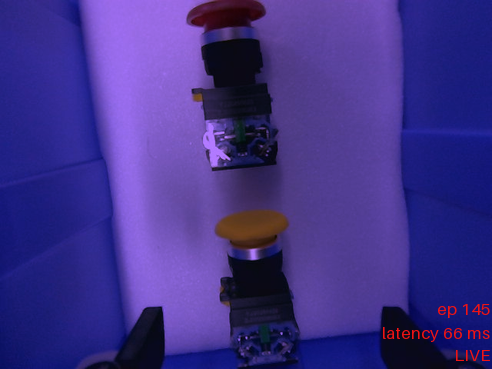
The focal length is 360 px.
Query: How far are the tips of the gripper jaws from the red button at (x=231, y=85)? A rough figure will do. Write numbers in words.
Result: Eleven centimetres.
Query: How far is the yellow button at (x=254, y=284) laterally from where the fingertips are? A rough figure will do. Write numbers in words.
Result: One centimetre to the left.
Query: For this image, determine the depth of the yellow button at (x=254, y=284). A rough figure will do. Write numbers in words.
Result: Eighteen centimetres.
